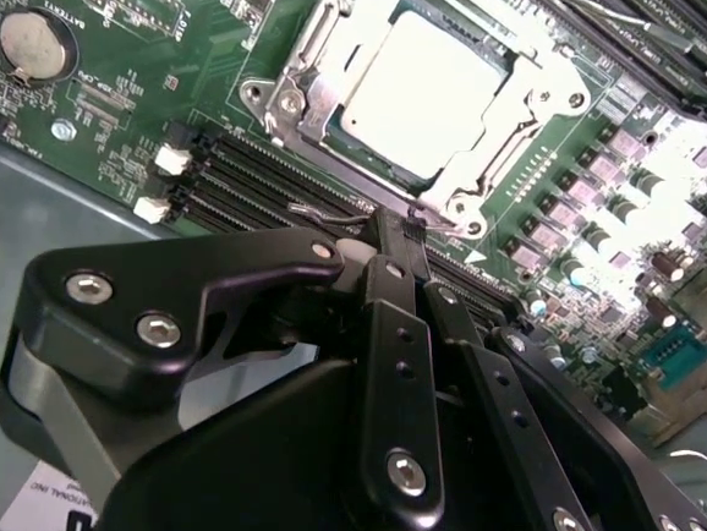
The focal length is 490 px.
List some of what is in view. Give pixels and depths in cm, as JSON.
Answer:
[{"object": "cover", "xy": [504, 159], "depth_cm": 16.8}, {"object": "cpu", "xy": [426, 85], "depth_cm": 15.4}]

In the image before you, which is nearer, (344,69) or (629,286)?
(344,69)

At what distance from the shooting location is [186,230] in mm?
187

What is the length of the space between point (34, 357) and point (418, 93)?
0.129 metres

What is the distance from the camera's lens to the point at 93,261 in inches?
3.03

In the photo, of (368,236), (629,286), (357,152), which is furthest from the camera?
(629,286)

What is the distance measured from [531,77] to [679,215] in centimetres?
8.4

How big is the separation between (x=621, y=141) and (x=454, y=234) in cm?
6.5

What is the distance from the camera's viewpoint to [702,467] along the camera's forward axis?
178 millimetres

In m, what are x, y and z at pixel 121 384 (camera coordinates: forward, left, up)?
(0.067, 0.032, -0.017)

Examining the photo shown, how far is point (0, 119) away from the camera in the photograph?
0.169 m

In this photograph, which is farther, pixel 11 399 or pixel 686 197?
pixel 686 197

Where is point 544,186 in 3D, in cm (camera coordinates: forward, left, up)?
(17.8, -7.1, 2.9)

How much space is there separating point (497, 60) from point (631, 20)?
4.3 centimetres

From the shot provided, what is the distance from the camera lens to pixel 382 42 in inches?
5.88

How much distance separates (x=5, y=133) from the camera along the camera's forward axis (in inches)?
6.77

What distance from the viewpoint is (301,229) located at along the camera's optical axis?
0.379ft

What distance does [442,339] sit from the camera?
0.349 ft
